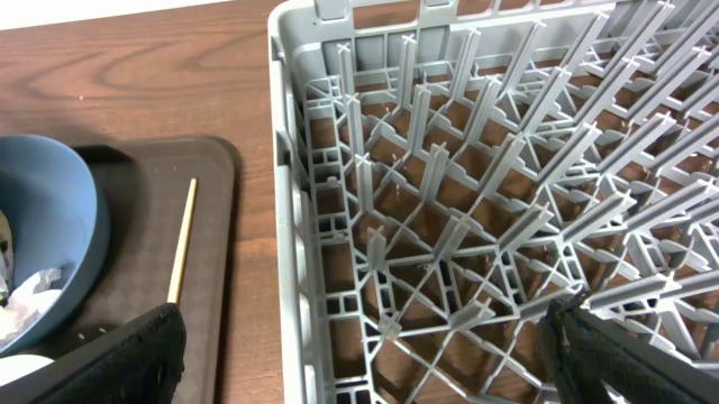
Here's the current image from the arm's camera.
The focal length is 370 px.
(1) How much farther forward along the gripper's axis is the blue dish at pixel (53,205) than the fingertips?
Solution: Counting only the direction the gripper points, the blue dish at pixel (53,205) is ahead of the jaw tips by 23.0cm.
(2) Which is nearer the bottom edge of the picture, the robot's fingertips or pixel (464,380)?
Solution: Pixel (464,380) is closer to the bottom edge than the robot's fingertips.
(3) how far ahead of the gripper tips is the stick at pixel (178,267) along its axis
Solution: Ignoring sideways offset, the stick at pixel (178,267) is ahead of the fingertips along the gripper's axis by 18.5cm.
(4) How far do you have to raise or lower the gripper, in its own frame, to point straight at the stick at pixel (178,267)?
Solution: In gripper coordinates, the vertical correction needed to align with the stick at pixel (178,267) is 11.0cm down.
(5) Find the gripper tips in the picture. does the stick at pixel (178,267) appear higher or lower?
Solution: In the picture, the stick at pixel (178,267) appears higher than the gripper tips.
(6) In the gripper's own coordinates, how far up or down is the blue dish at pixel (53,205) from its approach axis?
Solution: The up/down offset of the blue dish at pixel (53,205) from the tool axis, in gripper coordinates, is 7.3cm down.
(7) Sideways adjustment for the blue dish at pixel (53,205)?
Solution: The side offset from the fingertips to the blue dish at pixel (53,205) works out to 28.4cm to the left.
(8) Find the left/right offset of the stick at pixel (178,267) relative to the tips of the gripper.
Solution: Measured sideways from the fingers, the position of the stick at pixel (178,267) is 15.3cm to the left.
